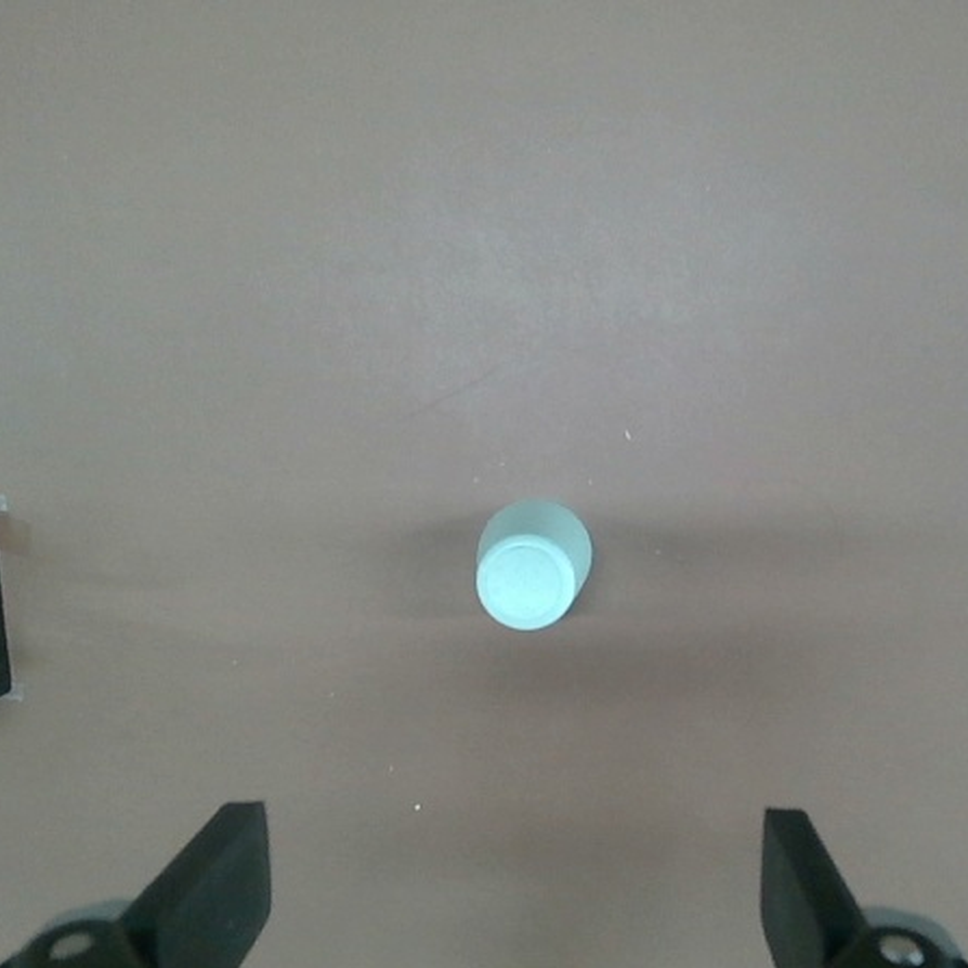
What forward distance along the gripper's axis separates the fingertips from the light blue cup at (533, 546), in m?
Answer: about 0.313 meters
